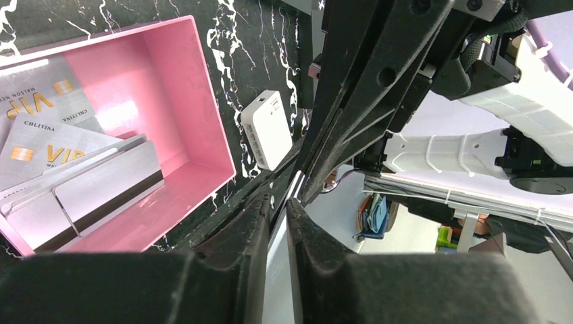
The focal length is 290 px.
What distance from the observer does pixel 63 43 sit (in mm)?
212

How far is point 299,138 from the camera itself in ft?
1.780

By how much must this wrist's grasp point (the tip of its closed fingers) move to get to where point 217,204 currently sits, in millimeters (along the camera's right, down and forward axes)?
(-83, 35, 244)

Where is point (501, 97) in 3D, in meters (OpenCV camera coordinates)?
(0.198, -0.061, 0.259)

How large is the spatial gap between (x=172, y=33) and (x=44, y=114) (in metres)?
0.112

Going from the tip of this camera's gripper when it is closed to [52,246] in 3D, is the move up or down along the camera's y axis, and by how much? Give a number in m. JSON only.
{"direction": "down", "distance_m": 0.045}

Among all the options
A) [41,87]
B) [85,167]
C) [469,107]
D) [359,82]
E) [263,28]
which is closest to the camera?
[359,82]

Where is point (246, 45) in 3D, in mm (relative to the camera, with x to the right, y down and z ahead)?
(-45, -157, 382)

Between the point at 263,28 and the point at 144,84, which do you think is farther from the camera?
the point at 263,28

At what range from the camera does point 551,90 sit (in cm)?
25.8

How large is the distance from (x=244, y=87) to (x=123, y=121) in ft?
0.573

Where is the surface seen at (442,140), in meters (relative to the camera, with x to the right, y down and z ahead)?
(0.270, -0.042, 0.486)

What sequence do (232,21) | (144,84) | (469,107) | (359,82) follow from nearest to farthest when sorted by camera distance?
(359,82) → (144,84) → (232,21) → (469,107)

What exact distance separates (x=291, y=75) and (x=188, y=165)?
251mm

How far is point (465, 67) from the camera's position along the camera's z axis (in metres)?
0.226

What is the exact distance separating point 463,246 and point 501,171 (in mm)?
655

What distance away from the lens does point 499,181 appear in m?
0.720

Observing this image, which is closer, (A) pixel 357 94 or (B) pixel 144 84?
(A) pixel 357 94

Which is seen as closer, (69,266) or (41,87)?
(69,266)

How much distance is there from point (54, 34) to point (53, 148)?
0.083 metres

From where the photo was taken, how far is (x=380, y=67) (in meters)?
0.139

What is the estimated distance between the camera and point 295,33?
0.469 meters

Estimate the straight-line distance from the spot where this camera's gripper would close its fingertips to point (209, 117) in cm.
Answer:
15.0

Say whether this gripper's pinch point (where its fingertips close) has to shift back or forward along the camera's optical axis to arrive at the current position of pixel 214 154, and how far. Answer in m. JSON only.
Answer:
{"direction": "forward", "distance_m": 0.145}

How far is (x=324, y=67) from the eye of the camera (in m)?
0.151

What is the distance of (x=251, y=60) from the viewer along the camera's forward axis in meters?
0.394

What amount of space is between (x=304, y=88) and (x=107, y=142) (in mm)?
351
